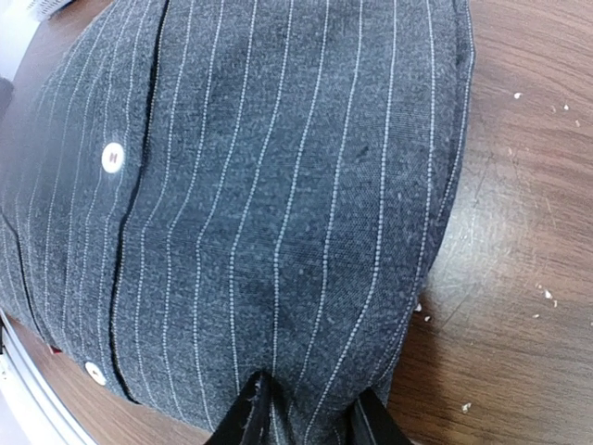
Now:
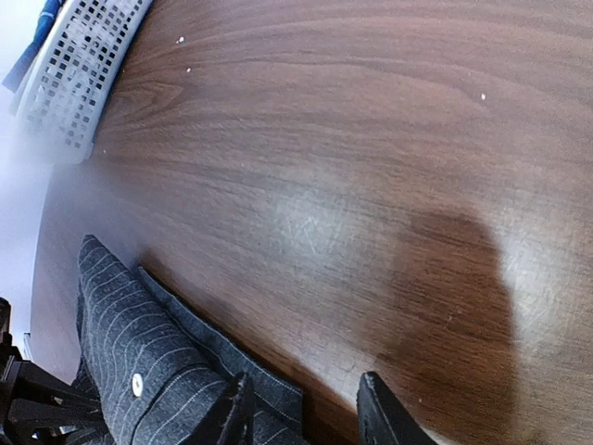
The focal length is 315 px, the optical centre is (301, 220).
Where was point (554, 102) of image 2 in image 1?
out of view
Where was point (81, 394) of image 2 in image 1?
moved
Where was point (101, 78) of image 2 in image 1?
out of view
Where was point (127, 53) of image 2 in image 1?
out of view
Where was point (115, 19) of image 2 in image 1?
out of view
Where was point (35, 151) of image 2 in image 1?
out of view
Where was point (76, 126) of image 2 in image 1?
out of view
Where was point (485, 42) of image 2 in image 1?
out of view
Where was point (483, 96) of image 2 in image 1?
out of view
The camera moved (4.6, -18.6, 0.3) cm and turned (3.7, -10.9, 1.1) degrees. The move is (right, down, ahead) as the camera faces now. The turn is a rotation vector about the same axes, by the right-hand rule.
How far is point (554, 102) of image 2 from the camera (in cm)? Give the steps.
In image 1: out of view, so can't triangulate
Depth by eye ≈ 8.7 cm
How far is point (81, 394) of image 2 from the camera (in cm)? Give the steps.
In image 1: it moved, so can't triangulate
Depth by eye ≈ 17.4 cm
